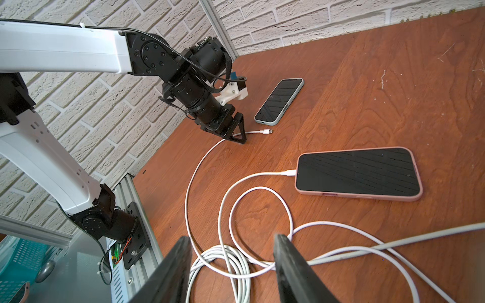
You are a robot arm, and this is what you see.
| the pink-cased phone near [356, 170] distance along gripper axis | 15 cm. |
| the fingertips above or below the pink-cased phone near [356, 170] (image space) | Below. |
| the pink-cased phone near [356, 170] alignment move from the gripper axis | 18 cm right; 5 cm down. |
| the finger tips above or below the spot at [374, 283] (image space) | Above. |
